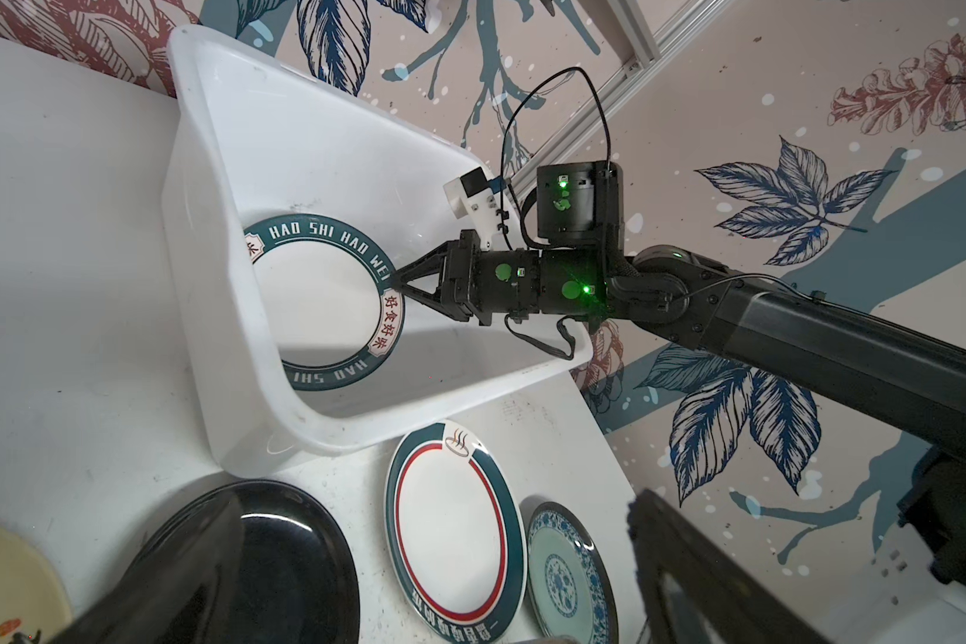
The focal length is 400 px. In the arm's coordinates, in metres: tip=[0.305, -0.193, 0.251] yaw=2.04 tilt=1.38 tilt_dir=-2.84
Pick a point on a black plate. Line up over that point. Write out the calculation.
Black plate: at (298, 581)
Where the gripper would land: below the picture
Error right in the picture ≈ 0.072 m
Error up in the picture ≈ 0.043 m
Picture right, in the arm's axes = (cos(yaw), sin(yaw)) = (cos(2.04), sin(2.04)) = (-0.452, 0.892)
Picture up, in the arm's axes = (-sin(yaw), cos(yaw)) = (-0.892, -0.452)
Move = error right × picture right + error up × picture up = 0.072 × (-0.452, 0.892) + 0.043 × (-0.892, -0.452) = (-0.071, 0.045) m
Goal = tip + move = (0.305, -0.193) + (-0.071, 0.045) = (0.234, -0.148) m
Length of the move = √((-0.071)² + 0.045²) = 0.084 m
Lined up already (within 0.02 m)? 0.084 ≥ 0.02, so no
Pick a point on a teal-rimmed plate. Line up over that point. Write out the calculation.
Teal-rimmed plate: at (454, 523)
Where the gripper would land: below the picture
Error right in the picture ≈ 0.222 m
Error up in the picture ≈ 0.111 m
Picture right, in the arm's axes = (cos(yaw), sin(yaw)) = (cos(2.04), sin(2.04)) = (-0.452, 0.892)
Picture up, in the arm's axes = (-sin(yaw), cos(yaw)) = (-0.892, -0.452)
Move = error right × picture right + error up × picture up = 0.222 × (-0.452, 0.892) + 0.111 × (-0.892, -0.452) = (-0.199, 0.148) m
Goal = tip + move = (0.305, -0.193) + (-0.199, 0.148) = (0.106, -0.045) m
Length of the move = √((-0.199)² + 0.148²) = 0.248 m
Lined up already (within 0.02 m)? 0.248 ≥ 0.02, so no
